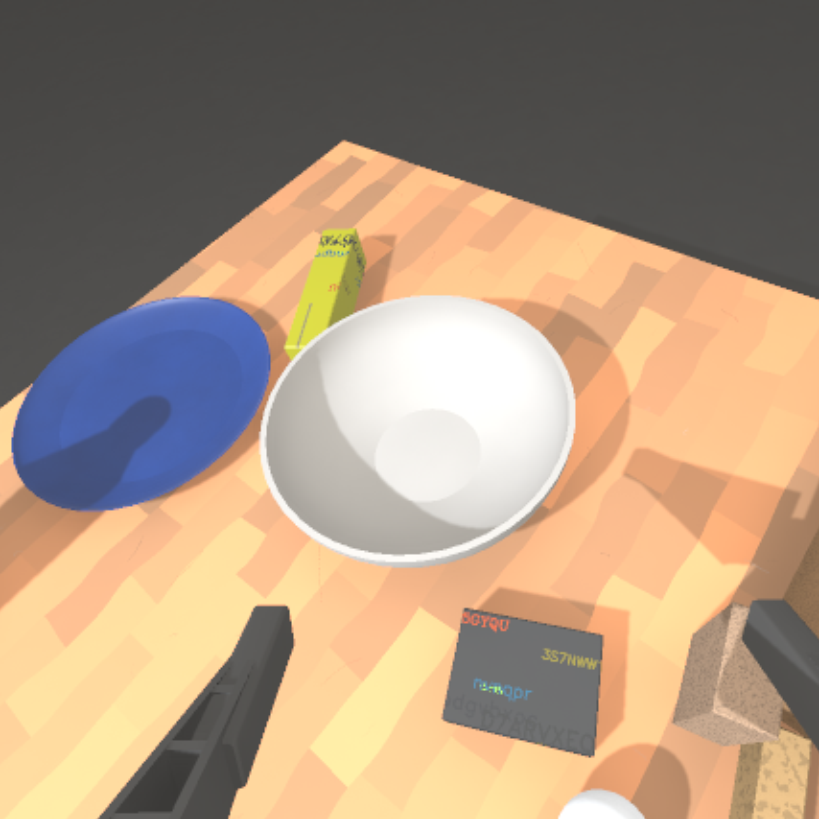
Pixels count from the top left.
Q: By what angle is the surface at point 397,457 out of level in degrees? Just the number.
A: 0
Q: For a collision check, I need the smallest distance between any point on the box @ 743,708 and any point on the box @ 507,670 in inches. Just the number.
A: 1.3
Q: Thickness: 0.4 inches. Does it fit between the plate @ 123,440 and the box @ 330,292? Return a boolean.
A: true
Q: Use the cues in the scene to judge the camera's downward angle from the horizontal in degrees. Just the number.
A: 53
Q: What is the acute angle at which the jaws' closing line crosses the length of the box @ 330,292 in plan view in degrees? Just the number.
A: 84
